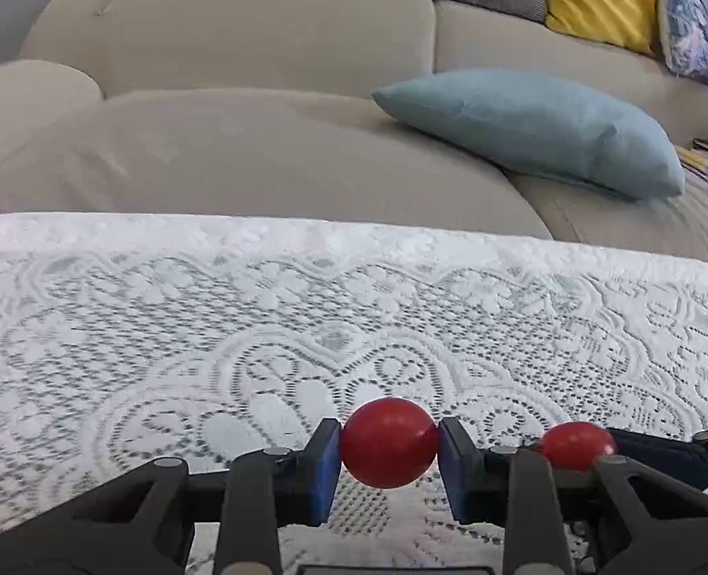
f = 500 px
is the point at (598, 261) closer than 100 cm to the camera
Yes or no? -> yes
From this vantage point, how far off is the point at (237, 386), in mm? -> 243 mm
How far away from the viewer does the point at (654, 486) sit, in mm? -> 77 mm
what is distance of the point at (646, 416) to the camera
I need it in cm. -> 25.0 cm
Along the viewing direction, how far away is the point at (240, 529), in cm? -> 7.2 cm
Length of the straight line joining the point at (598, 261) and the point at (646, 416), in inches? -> 8.8 in
